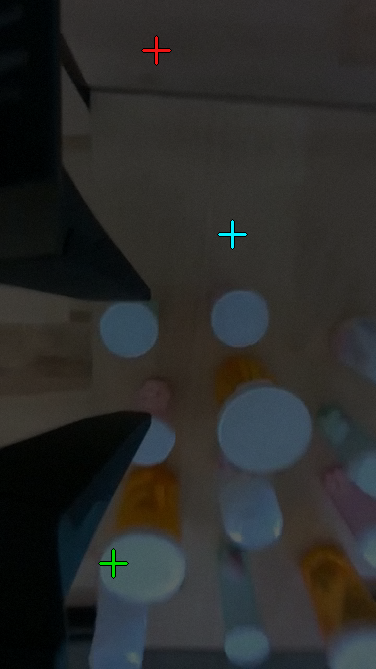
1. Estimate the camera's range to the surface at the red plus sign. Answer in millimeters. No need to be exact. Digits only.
220
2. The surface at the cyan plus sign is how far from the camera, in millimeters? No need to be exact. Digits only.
200
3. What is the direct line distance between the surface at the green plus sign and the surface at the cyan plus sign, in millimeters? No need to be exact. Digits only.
195
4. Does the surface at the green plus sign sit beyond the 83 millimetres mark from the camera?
yes
